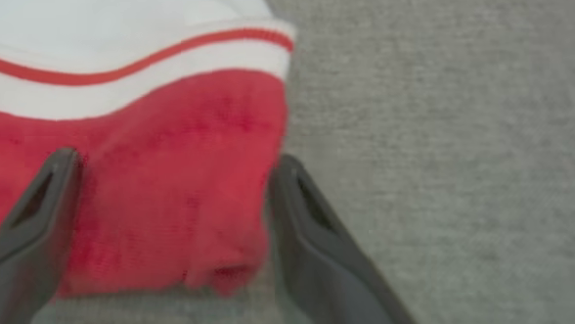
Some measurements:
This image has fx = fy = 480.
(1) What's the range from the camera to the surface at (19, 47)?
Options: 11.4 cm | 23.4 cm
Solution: 11.4 cm
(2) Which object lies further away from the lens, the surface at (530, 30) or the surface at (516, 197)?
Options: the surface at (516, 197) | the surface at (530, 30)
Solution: the surface at (530, 30)
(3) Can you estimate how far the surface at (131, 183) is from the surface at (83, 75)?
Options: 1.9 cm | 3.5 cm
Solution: 3.5 cm
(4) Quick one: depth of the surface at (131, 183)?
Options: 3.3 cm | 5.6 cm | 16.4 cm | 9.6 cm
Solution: 9.6 cm
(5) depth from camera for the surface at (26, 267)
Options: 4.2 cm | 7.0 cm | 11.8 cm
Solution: 7.0 cm
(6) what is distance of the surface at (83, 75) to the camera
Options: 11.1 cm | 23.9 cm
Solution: 11.1 cm
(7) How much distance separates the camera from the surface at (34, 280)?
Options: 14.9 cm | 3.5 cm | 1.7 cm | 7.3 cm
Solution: 7.3 cm
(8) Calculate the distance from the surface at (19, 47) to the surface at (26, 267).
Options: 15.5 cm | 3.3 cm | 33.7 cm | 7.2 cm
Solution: 7.2 cm
